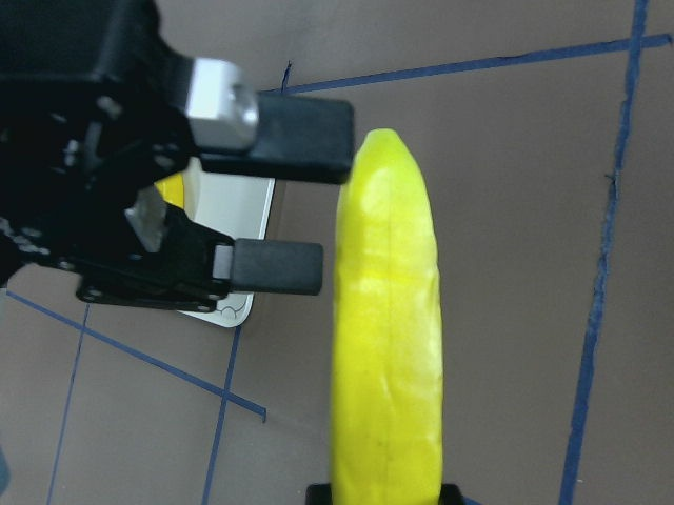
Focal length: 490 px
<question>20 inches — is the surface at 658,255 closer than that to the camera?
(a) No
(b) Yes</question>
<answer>(b) Yes</answer>
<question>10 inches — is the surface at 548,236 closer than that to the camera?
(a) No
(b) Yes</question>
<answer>(a) No</answer>
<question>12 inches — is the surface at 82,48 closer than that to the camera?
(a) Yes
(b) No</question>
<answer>(a) Yes</answer>
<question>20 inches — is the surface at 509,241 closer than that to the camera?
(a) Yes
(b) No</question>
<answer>(a) Yes</answer>
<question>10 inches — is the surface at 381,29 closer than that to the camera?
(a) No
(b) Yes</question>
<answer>(a) No</answer>
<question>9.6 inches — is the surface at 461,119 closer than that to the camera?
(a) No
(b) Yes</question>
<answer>(a) No</answer>
